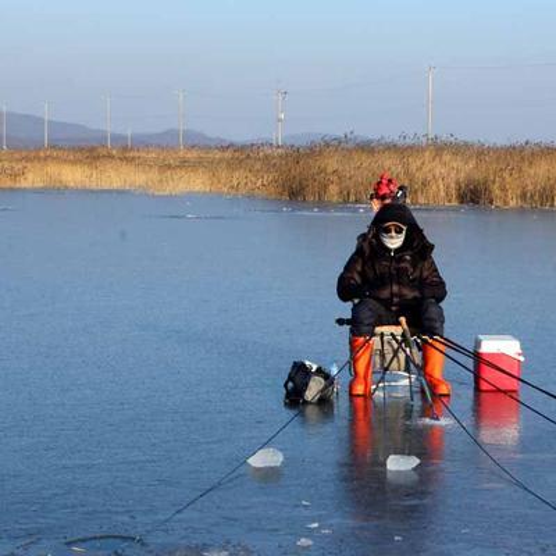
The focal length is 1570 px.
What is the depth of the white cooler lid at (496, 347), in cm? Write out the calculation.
Edge pixels: (475, 341), (522, 350)
Actual size ≈ 32.0 cm
Size in pixels = √((522 − 475)² + (350 − 341)²) = 48 px
Depth = focal length × actual size / size in pixels = 1570 × 32.0 / 48 = 1046.7 cm
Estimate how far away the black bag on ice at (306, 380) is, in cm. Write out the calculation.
Edge pixels: (283, 383), (335, 383)
Actual size ≈ 32.8 cm
Size in pixels = 335 − 283 = 52 px
Depth = focal length × actual size / size in pixels = 1570 × 32.8 / 52 = 990.3 cm
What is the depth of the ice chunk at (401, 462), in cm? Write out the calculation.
Edge pixels: (385, 462), (421, 462)
Actual size ≈ 18.1 cm
Size in pixels = 421 − 385 = 36 px
Depth = focal length × actual size / size in pixels = 1570 × 18.1 / 36 = 789.4 cm
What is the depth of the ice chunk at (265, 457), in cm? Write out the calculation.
Edge pixels: (246, 460), (284, 458)
Actual size ≈ 19.7 cm
Size in pixels = √((284 − 246)² + (460 − 458)²) = 38 px
Depth = focal length × actual size / size in pixels = 1570 × 19.7 / 38 = 813.9 cm
